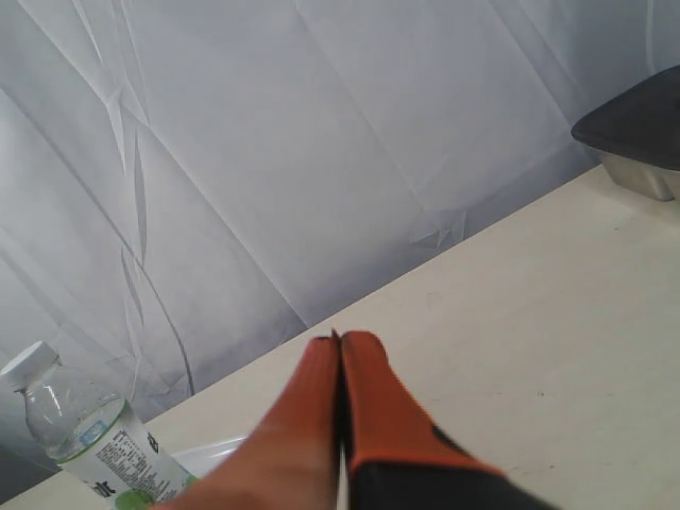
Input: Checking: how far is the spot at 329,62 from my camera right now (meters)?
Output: Roughly 0.698 m.
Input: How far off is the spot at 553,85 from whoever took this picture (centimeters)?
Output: Roughly 73.6 cm.
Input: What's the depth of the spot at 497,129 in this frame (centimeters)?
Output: Roughly 74.7 cm.
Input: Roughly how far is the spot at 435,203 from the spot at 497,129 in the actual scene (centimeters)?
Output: Roughly 13.6 cm.
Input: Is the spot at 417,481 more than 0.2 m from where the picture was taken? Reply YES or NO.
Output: NO.
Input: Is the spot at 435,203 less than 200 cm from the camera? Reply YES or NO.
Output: YES.
